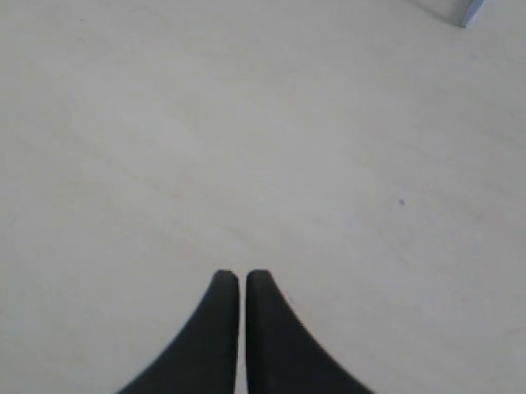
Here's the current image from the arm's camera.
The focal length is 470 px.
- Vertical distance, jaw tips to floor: 8.7 inches
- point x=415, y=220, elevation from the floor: 0.0 inches
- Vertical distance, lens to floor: 13.4 inches
